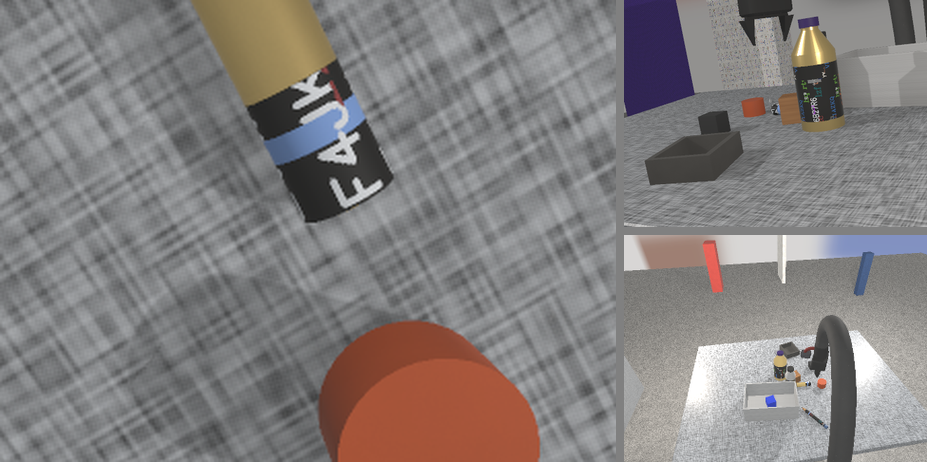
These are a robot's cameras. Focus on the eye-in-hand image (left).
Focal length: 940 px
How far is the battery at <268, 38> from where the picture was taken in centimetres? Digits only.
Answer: 18.2
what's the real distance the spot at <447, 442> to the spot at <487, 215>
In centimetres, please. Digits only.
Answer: 5.4
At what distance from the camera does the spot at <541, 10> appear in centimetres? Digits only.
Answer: 21.0
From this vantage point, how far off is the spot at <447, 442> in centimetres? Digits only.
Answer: 19.3
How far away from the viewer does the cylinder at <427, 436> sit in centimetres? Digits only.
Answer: 19.2
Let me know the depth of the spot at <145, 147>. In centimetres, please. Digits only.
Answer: 20.3
